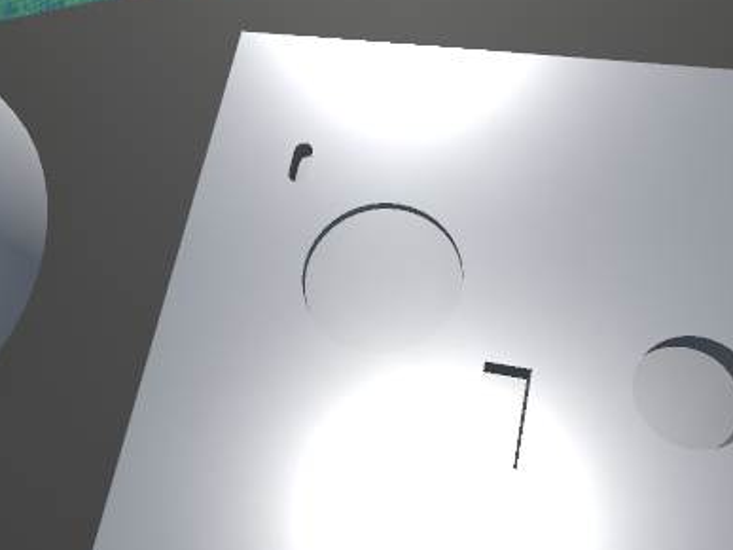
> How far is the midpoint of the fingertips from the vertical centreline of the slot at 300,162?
Around 117 millimetres.
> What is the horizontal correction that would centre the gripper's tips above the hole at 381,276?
Around 81 millimetres.
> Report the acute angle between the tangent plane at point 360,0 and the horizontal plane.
Around 0 deg.
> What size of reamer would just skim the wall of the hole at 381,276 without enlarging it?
Around 41 millimetres.
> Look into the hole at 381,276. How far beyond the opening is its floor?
Around 3 millimetres.
